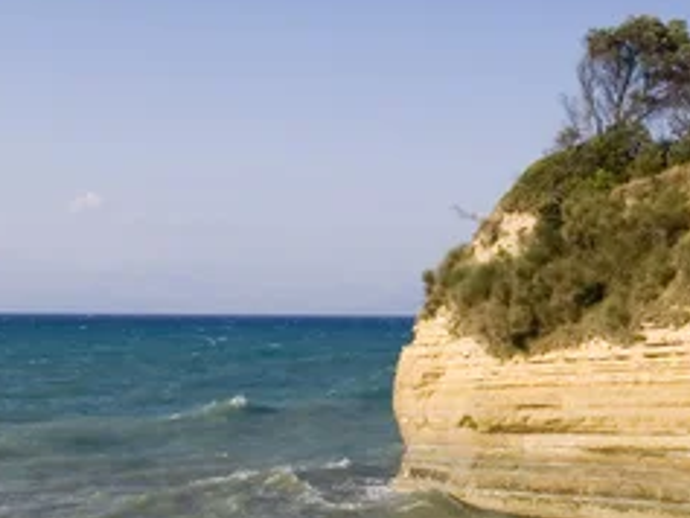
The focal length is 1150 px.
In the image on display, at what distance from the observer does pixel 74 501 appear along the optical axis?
26284 millimetres

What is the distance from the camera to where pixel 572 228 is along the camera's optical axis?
2563cm

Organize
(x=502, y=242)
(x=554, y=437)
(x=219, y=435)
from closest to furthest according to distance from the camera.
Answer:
1. (x=554, y=437)
2. (x=502, y=242)
3. (x=219, y=435)

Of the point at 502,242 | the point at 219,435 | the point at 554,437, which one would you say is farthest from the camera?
the point at 219,435

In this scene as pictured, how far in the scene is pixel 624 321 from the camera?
74.2 ft

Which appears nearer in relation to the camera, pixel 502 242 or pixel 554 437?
pixel 554 437

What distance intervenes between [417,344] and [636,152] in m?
7.08

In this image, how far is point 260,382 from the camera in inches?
2548

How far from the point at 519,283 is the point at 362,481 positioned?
7261 mm

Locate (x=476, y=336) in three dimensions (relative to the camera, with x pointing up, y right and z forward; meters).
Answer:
(-1.74, 2.97, 25.77)

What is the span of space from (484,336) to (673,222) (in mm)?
4829

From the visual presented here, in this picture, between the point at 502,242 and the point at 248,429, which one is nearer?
the point at 502,242

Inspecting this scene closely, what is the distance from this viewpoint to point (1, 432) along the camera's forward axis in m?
40.0

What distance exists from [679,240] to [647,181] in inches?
100

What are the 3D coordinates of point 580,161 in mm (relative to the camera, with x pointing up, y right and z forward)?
(2377, 5760, 27741)

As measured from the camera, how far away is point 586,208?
25.7 m

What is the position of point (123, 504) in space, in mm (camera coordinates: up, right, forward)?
(-5275, -4686, 25184)

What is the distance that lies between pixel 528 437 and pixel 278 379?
145 ft

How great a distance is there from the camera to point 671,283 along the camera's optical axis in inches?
888

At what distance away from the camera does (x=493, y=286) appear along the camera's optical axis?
84.9 ft

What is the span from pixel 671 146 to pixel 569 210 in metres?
2.96

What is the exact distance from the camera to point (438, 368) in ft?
87.4
